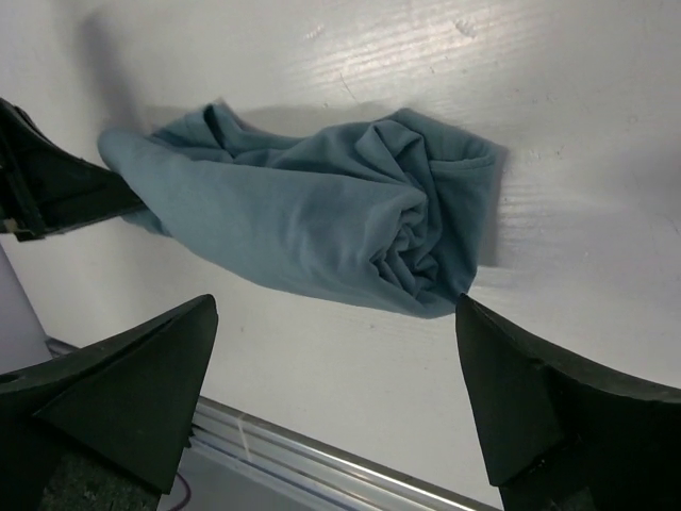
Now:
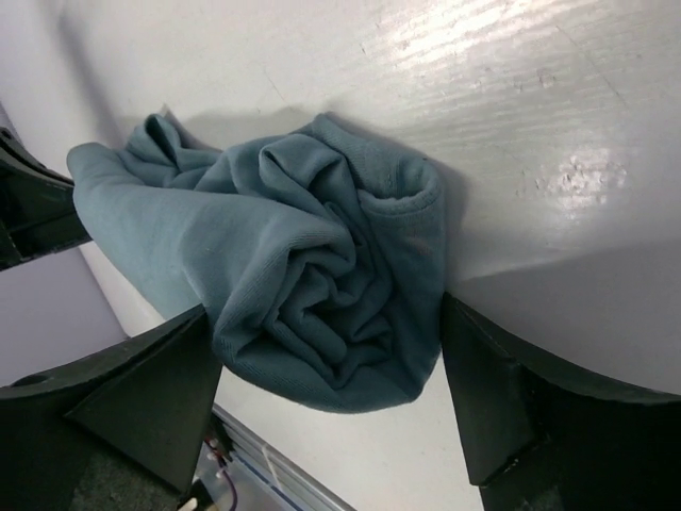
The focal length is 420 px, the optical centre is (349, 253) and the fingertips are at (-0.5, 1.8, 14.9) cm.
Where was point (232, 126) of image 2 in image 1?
[293, 116]
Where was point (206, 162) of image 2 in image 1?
[268, 145]
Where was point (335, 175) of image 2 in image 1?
[414, 149]
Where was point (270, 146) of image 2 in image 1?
[378, 126]
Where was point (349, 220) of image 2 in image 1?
[419, 179]
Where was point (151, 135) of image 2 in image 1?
[207, 122]
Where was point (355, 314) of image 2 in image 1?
[417, 253]
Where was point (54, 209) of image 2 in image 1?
[74, 186]
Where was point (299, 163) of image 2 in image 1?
[395, 141]
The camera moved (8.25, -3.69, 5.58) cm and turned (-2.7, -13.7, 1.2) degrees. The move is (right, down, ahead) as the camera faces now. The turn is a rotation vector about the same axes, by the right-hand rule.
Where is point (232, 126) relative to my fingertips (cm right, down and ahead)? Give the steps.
Match in image 1: (293, 116)
Lens distortion: small
Corrected for the turn = (293, 116) rotated by (2.7, 13.7, -1.2) degrees = (391, 94)
Parallax in x = 391 - 232 = 159 px
Pixels from centre = 391 - 349 = 42 px
Depth = (focal length * move right - pixels from centre * move ahead) / parallax = (420 * 8.25 - 42 * 5.58) / 159 = (3465 - 234.36) / 159 = 3230.64 / 159 = 20.3 cm
Right of the camera = (x - centre x) * depth / focal length = (232 - 349) * 20.3 / 420 = -5.7 cm
Down from the camera = (y - centre y) * depth / focal length = (126 - 253) * 20.3 / 420 = -6.1 cm
Offset = (right, down, depth) - fingertips = (-5.7, -6.1, 20.3) - (-0.5, 1.8, 14.9) = (-5.2, -7.9, 5.4) cm
Between the fingers? no
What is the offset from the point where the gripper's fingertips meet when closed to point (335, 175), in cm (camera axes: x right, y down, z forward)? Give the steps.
Match in image 1: (414, 149)
Lens distortion: small
Corrected for the turn = (414, 149) rotated by (2.7, 13.7, -1.2) degrees = (522, 117)
Parallax in x = 522 - 335 = 187 px
Pixels from centre = 522 - 349 = 173 px
Depth = (focal length * move right - pixels from centre * move ahead) / parallax = (420 * 8.25 - 173 * 5.58) / 187 = (3465 - 965.34) / 187 = 2499.66 / 187 = 13.4 cm
Right of the camera = (x - centre x) * depth / focal length = (335 - 349) * 13.4 / 420 = -0.4 cm
Down from the camera = (y - centre y) * depth / focal length = (175 - 253) * 13.4 / 420 = -2.5 cm
Offset = (right, down, depth) - fingertips = (-0.4, -2.5, 13.4) - (-0.5, 1.8, 14.9) = (0.1, -4.3, -1.5) cm
Between the fingers? no
